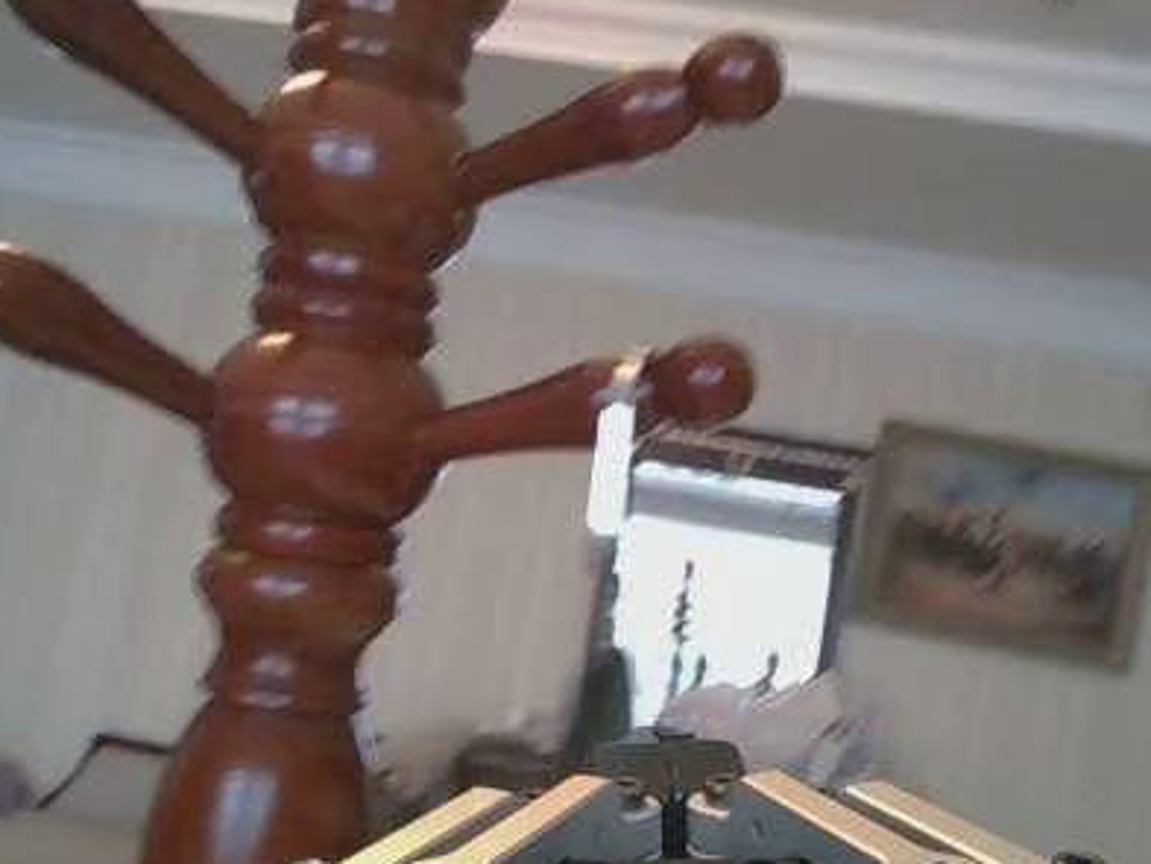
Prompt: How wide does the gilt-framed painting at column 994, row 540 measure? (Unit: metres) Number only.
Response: 0.815

